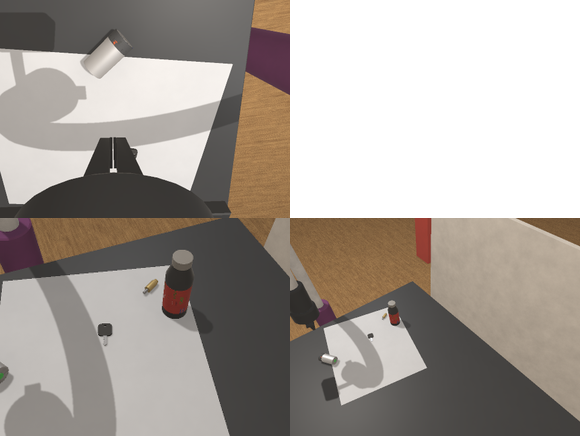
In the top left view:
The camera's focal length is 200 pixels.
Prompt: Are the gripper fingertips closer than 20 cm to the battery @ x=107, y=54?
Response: Yes

